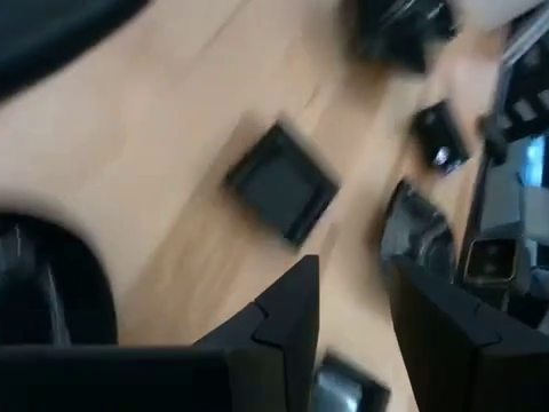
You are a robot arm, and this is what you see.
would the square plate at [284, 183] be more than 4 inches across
no
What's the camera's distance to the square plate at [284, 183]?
Roughly 23.1 centimeters from the viewpoint.
